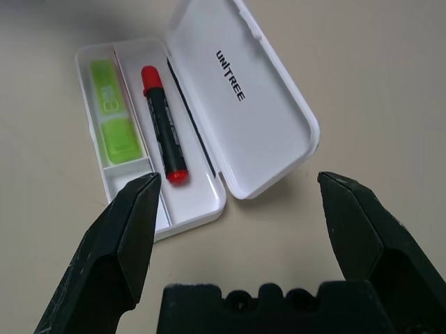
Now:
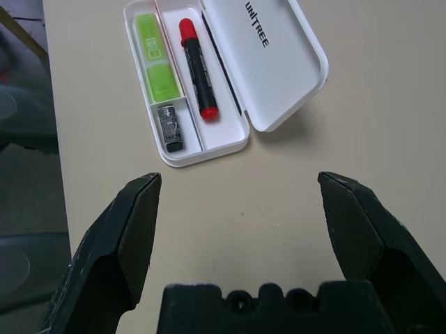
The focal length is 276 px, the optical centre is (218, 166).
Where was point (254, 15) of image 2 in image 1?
[226, 65]
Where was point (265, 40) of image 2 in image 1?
[241, 93]
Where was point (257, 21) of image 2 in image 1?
[230, 71]
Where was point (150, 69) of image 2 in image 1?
[106, 124]
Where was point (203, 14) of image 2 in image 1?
[168, 61]
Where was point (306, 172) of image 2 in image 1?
[295, 242]
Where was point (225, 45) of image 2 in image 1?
[194, 96]
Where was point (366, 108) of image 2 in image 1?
[351, 162]
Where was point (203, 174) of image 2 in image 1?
[172, 254]
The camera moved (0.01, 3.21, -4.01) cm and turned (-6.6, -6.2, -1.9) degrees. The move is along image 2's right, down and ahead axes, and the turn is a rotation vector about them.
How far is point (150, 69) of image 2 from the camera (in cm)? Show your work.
In image 1: (106, 124)
Lens distortion: small
Corrected for the turn = (106, 124) rotated by (6.6, 6.2, 1.9) degrees = (139, 90)
Parallax in y = 90 − 69 = 21 px
Pixels from centre = 90 − 166 = -76 px
Depth = (focal length × move down − pixels from centre × move ahead) / parallax = (276 × 3.21 − (-76) × (-4.01)) / 21 = (885.96 − 304.76) / 21 = 581.2 / 21 = 27.7 cm
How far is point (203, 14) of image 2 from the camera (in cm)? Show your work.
In image 1: (168, 61)
Lens distortion: small
Corrected for the turn = (168, 61) rotated by (6.6, 6.2, 1.9) degrees = (201, 23)
Parallax in y = 23 − 14 = 9 px, too small to triangulate
Depth by eye ≈ 29.9 cm
